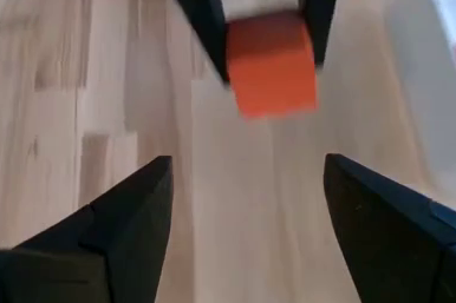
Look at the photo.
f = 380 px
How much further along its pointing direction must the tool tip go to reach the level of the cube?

Close to 4.8 centimeters.

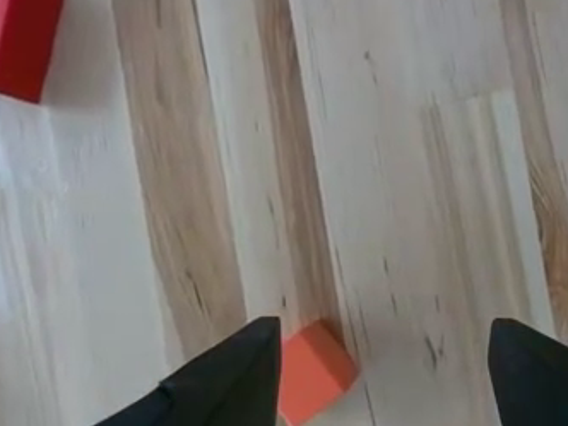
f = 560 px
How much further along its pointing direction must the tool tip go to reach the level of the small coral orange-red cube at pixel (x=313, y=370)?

Close to 9.0 centimeters.

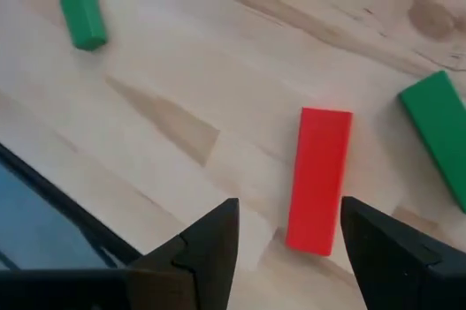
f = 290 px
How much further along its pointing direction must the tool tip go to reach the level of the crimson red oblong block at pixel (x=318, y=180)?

Close to 6.6 centimeters.

